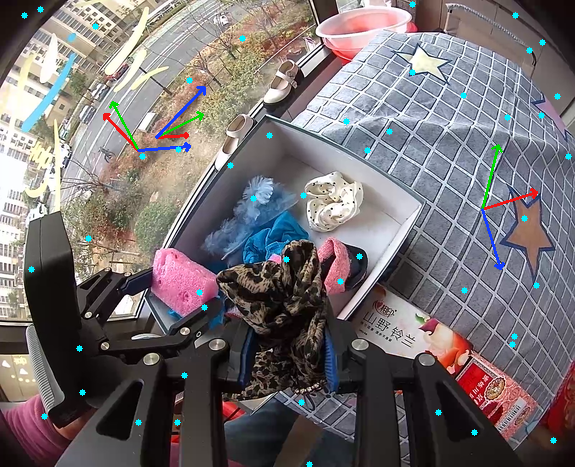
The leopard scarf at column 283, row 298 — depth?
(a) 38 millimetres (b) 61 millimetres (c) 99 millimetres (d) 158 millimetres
(c)
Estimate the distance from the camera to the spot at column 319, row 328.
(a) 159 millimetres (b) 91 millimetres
(b)
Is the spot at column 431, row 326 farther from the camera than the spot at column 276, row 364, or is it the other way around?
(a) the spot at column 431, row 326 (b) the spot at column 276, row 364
(a)
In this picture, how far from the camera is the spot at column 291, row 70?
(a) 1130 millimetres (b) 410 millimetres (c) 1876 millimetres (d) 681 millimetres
(d)
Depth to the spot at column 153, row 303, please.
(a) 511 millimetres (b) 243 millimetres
(b)
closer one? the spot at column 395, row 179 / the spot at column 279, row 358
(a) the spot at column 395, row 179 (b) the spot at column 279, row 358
(b)
